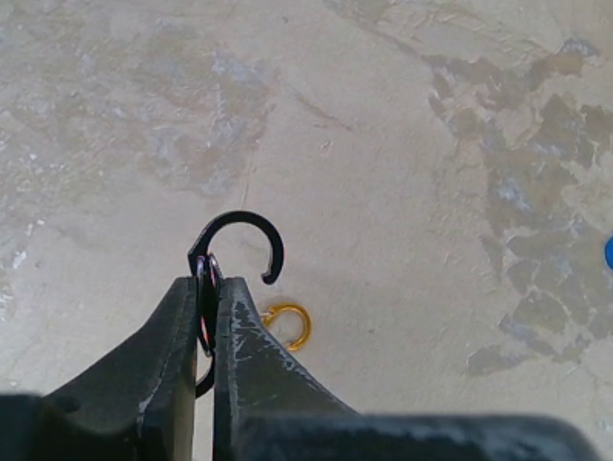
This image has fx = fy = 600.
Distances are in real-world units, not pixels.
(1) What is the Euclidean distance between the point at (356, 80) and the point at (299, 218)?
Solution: 8.2 cm
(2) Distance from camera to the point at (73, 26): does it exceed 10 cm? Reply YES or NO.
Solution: YES
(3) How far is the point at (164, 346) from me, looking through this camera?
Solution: 9.6 cm
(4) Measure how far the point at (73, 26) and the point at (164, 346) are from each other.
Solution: 24.4 cm
